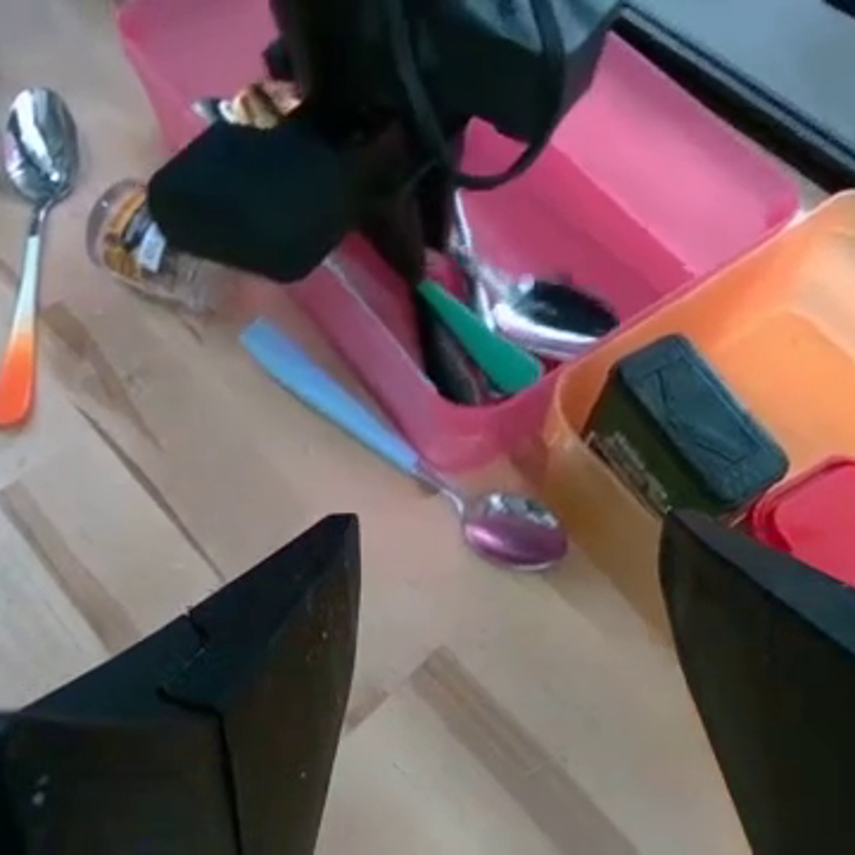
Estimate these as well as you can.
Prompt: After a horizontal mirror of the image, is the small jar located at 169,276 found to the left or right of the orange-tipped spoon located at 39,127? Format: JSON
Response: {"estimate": "left"}

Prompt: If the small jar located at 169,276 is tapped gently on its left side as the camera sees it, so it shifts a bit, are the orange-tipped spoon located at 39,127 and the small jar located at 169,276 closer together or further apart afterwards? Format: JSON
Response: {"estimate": "further apart"}

